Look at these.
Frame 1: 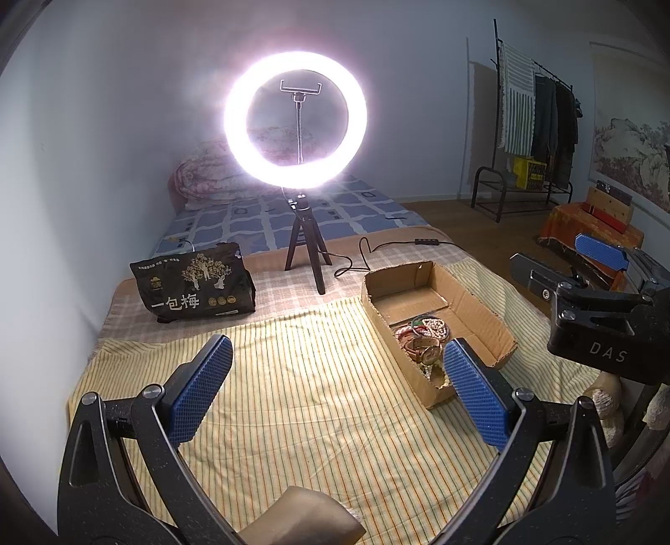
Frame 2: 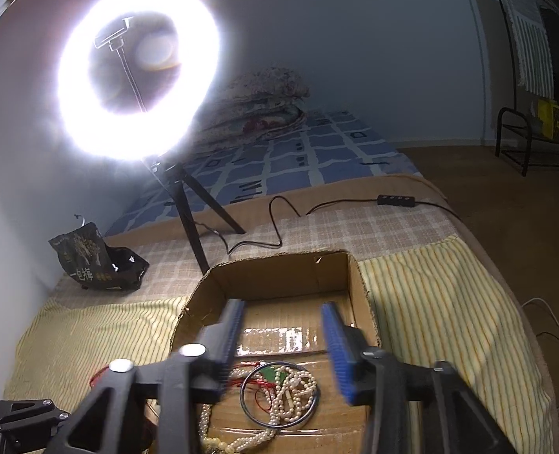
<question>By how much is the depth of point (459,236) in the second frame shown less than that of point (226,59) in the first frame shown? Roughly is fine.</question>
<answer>32 inches</answer>
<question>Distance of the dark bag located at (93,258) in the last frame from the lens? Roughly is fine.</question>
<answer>14 inches</answer>
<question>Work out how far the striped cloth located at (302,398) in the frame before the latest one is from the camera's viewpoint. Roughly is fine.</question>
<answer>13 inches</answer>
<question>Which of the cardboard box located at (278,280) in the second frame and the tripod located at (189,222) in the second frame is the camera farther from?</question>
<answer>The tripod</answer>
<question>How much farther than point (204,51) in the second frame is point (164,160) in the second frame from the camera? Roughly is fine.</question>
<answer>4 inches</answer>
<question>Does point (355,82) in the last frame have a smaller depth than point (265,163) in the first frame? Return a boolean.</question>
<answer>False</answer>
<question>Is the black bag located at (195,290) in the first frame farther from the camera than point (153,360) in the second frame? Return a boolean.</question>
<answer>True</answer>
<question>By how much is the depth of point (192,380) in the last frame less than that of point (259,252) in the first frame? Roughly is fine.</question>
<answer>26 inches</answer>
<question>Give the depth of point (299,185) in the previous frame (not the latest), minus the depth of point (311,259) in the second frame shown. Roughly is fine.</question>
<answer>8 inches</answer>
